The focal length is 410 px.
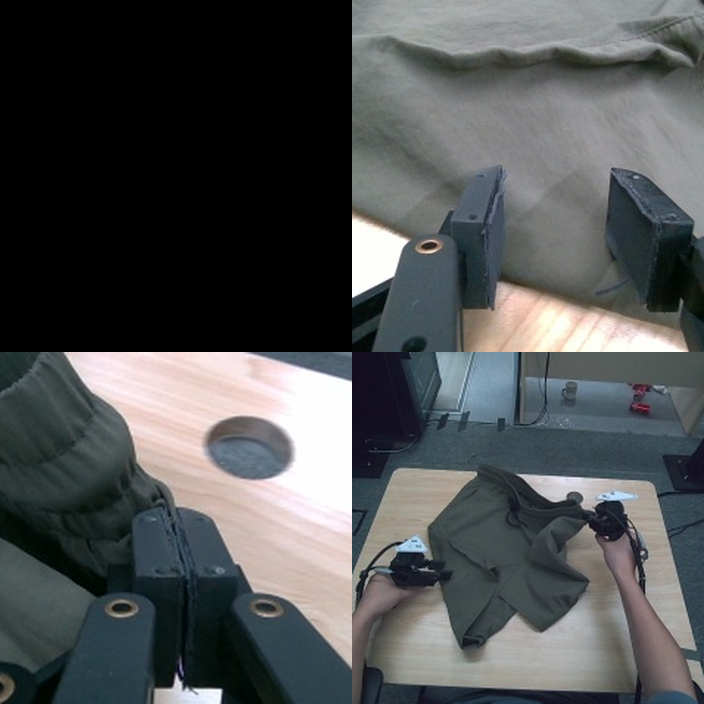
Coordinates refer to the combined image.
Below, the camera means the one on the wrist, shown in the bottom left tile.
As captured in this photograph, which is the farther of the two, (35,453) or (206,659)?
(35,453)

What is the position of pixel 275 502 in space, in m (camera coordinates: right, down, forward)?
(0.051, -0.013, 0.219)

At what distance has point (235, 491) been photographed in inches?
8.75

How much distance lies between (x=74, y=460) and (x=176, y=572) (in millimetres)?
61

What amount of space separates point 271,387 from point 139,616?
0.238 metres

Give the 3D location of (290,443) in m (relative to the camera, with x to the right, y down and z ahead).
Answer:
(0.065, -0.049, 0.243)

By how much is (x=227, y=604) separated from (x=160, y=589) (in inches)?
0.53

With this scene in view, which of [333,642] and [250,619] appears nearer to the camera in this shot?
[250,619]

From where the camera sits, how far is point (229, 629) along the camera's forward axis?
7.5cm

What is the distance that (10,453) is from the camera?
127 millimetres

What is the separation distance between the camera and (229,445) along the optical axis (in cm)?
24.3

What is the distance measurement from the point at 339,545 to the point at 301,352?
135.6 centimetres

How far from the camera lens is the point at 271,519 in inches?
8.39

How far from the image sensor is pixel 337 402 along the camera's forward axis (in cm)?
26.5

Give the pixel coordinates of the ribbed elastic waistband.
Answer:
(20, 434)

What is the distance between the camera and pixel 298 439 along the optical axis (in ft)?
0.805

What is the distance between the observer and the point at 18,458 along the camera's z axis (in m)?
0.129

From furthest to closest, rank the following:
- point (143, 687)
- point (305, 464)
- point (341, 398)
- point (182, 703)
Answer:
point (341, 398) > point (305, 464) > point (182, 703) > point (143, 687)
